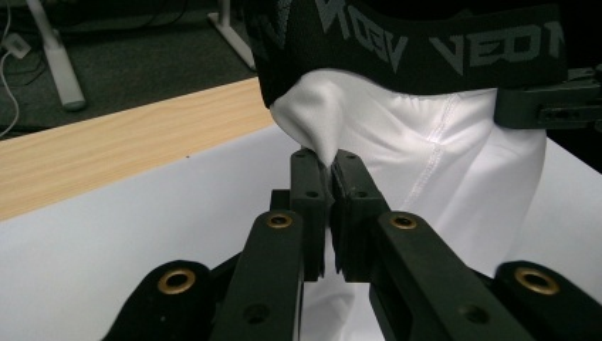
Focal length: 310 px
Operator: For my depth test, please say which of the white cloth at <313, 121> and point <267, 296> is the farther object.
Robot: My answer is the white cloth at <313, 121>.
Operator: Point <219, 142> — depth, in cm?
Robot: It's roughly 30.5 cm from the lens.
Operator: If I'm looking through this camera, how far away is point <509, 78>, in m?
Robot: 0.157 m, roughly.
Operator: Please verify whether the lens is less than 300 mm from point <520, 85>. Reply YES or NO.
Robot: YES
